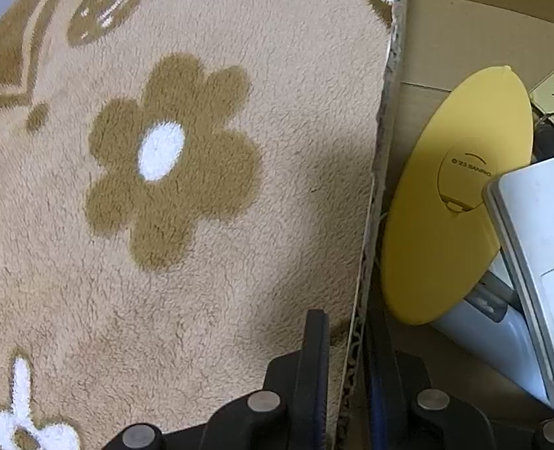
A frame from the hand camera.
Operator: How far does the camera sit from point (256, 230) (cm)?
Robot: The distance between the lens and point (256, 230) is 19.6 centimeters.
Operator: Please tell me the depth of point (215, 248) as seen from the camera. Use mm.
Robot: From the lens, point (215, 248) is about 198 millimeters away.
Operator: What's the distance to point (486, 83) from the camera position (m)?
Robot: The depth of point (486, 83) is 0.174 meters.
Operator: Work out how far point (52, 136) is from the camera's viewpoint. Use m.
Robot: In this image, the depth of point (52, 136) is roughly 0.239 meters.
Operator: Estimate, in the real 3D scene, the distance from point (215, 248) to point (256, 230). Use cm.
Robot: Measured point to point, point (215, 248) and point (256, 230) are 2.2 centimeters apart.
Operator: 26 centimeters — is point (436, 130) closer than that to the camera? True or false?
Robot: true
